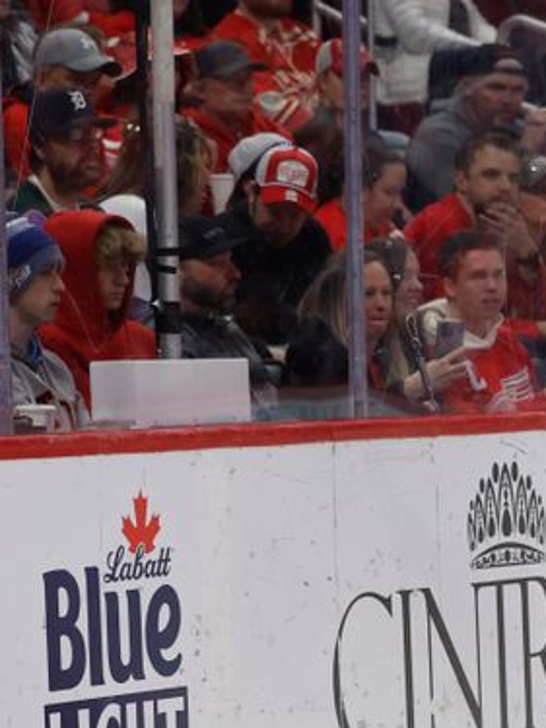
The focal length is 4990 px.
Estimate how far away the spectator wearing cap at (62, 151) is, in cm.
846.1
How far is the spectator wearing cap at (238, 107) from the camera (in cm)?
911.7
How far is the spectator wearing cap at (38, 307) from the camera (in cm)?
821.9
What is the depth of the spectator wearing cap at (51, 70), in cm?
839.1
